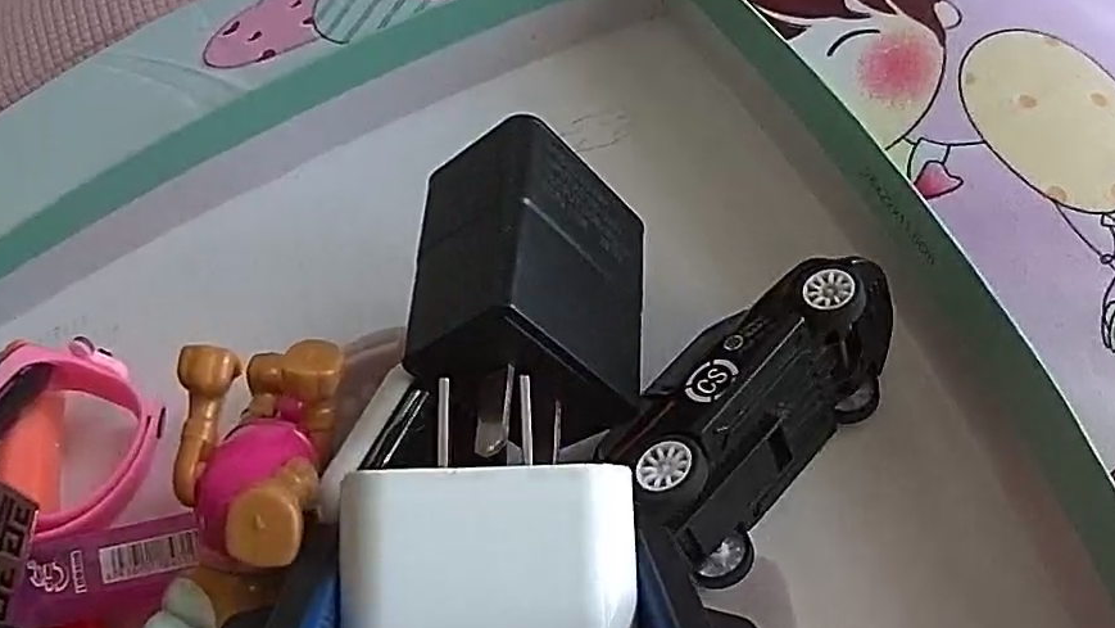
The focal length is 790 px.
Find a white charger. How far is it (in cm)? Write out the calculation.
Location: (483, 583)
Edges: (342, 621), (636, 614)
Apparent size = √((636 - 342)² + (621 - 614)²) = 294 px
Physical size ≈ 4.0 cm
Distance from the camera = focal length · physical size / apparent size = 790 · 4.0 / 294 = 10.7 cm
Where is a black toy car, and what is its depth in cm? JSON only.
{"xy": [733, 420], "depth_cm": 12.6}
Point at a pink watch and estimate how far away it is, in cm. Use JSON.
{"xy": [19, 374], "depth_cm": 17.6}
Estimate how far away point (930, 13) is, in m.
0.193
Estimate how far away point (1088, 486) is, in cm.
10.8
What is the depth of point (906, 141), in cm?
17.5
